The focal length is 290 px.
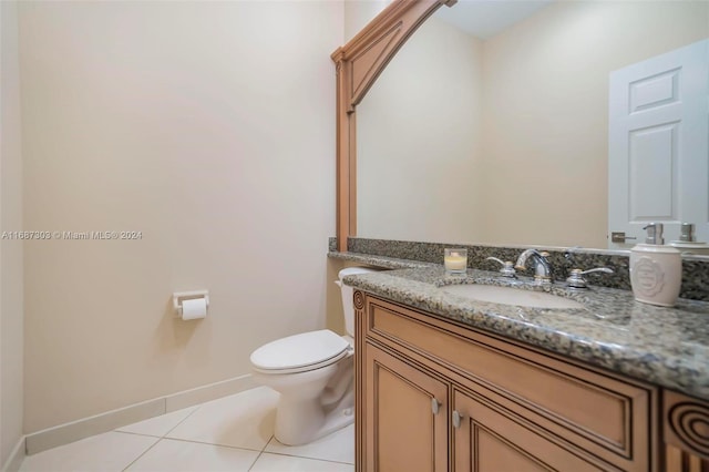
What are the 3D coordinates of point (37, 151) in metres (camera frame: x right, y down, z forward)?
(-1.41, -0.38, 1.29)

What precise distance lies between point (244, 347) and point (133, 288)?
69cm

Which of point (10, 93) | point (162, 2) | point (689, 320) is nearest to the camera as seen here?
point (689, 320)

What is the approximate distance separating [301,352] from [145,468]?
2.56 ft

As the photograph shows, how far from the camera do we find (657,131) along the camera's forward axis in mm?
983

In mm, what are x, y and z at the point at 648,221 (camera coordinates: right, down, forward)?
(1009, -51, 993)

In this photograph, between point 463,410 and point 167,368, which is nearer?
point 463,410

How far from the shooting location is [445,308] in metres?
0.68

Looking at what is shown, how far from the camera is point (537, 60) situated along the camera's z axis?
4.70 ft

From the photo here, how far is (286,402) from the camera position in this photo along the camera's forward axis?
54.4 inches

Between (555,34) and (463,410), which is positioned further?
(555,34)

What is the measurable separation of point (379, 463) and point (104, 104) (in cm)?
195

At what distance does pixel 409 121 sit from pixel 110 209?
1824 millimetres

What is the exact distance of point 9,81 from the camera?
46.3 inches

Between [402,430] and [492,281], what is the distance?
21.5 inches

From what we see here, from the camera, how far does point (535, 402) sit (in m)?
0.56

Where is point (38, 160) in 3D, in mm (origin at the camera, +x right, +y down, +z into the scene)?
(-1411, -338, 1291)

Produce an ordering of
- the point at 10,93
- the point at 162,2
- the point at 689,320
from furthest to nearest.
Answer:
the point at 162,2 > the point at 10,93 > the point at 689,320

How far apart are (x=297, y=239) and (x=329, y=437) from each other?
1.13 metres

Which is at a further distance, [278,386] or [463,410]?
[278,386]

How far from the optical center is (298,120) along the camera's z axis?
76.9 inches

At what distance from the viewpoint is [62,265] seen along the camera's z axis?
4.43 feet

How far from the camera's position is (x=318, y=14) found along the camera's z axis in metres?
2.02
